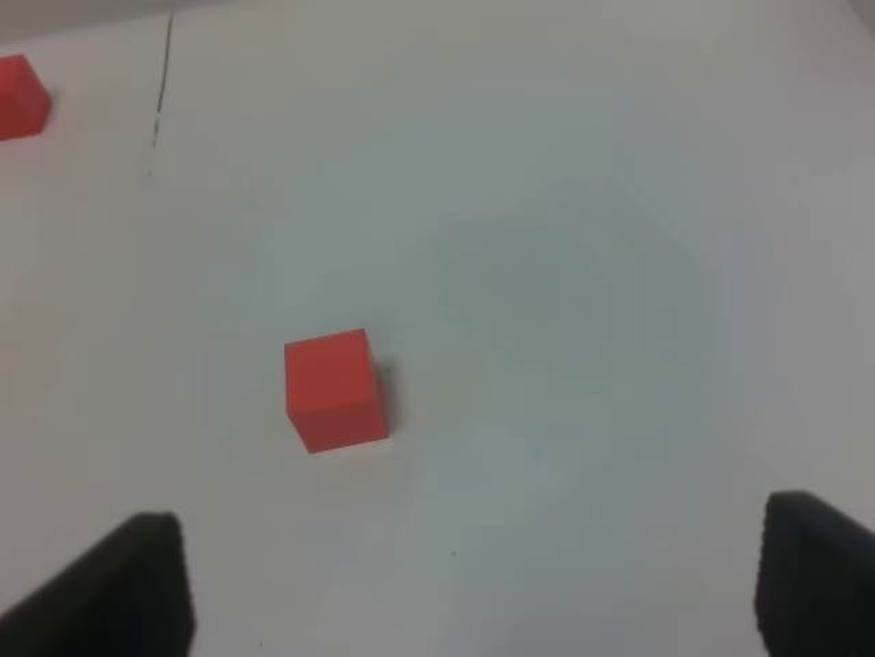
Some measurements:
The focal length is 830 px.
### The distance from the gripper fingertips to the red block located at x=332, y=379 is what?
26.0 cm

